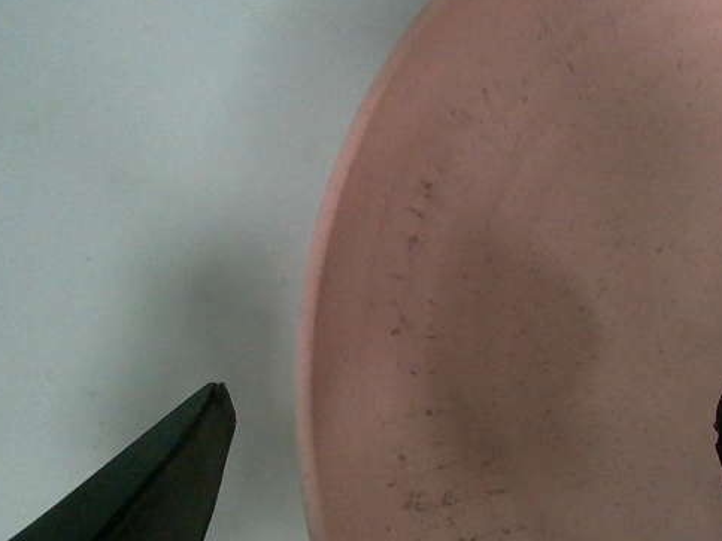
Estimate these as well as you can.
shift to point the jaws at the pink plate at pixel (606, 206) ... 1.4 inches right; 0.5 inches up.
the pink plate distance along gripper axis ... 1.8 inches.
